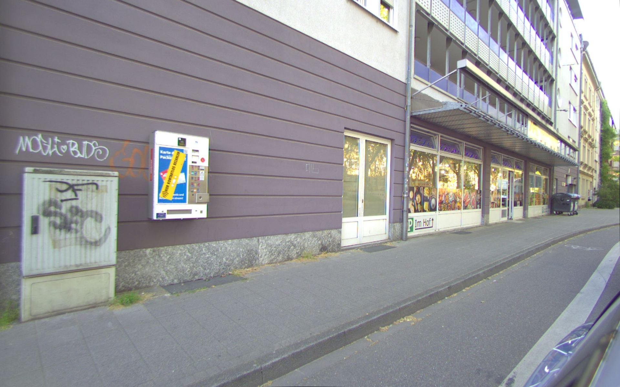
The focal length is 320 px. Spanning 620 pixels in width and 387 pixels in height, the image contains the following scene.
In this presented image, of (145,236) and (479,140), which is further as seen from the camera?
(479,140)

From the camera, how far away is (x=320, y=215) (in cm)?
611

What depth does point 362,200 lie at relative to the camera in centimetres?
719

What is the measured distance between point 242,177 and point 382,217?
4.11 metres

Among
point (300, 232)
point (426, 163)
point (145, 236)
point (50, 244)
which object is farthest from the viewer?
point (426, 163)

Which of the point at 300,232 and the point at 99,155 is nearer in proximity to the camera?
the point at 99,155

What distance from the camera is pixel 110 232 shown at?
3.43 meters

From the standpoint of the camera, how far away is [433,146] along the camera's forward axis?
9.59m

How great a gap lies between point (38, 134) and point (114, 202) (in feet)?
3.12

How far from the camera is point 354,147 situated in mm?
7012

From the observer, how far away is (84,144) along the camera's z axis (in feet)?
11.6

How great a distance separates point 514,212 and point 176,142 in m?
16.7

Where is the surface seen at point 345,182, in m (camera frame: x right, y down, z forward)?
(0.85, -0.15, 6.88)

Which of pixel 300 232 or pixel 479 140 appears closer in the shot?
pixel 300 232

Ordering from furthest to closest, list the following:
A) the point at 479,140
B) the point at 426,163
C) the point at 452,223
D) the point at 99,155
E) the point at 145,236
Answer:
1. the point at 426,163
2. the point at 479,140
3. the point at 452,223
4. the point at 145,236
5. the point at 99,155

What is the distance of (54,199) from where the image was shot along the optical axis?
10.1ft

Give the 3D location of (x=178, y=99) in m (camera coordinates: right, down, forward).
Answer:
(-1.67, -1.15, 4.22)

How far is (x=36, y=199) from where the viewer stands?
299 centimetres

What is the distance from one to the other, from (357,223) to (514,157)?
12840 mm

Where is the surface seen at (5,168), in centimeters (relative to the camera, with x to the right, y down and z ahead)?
(-289, -20, 308)

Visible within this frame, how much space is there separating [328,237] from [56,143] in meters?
4.43

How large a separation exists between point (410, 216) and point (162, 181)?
22.1 ft

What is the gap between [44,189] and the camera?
302 centimetres
